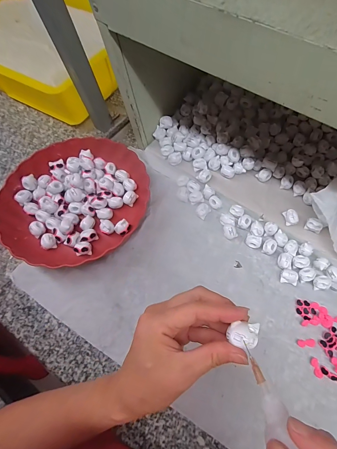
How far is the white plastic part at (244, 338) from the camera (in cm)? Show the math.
Edges: (226, 336), (258, 336)
Actual size ≈ 2.6 cm
Apparent size = 258 − 226 = 32 px
Focal length ≈ 260 px
Distance from the camera = focal length × actual size / apparent size = 260 × 2.6 / 32 = 21.1 cm
